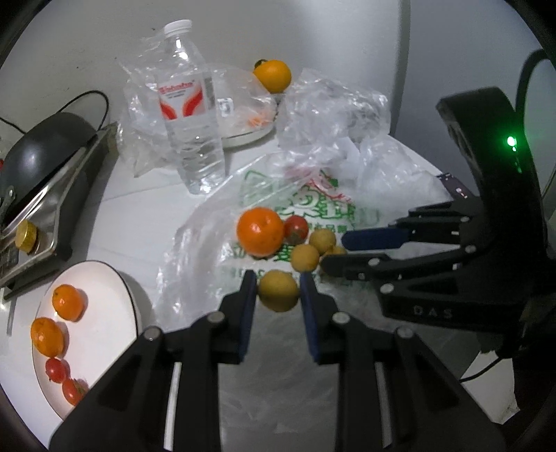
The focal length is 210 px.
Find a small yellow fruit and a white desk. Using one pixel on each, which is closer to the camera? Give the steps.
Small yellow fruit: pixel (278, 290), depth ≈ 11.4 cm
White desk: pixel (139, 223), depth ≈ 24.1 cm
Comparison: 11.4 < 24.1
Closer to the camera: small yellow fruit
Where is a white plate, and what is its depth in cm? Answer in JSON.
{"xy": [104, 313], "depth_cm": 14.5}
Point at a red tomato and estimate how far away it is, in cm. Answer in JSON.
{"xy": [296, 228], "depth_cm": 20.0}
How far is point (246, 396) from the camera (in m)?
0.113
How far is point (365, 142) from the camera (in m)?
0.244
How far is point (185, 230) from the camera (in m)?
0.150
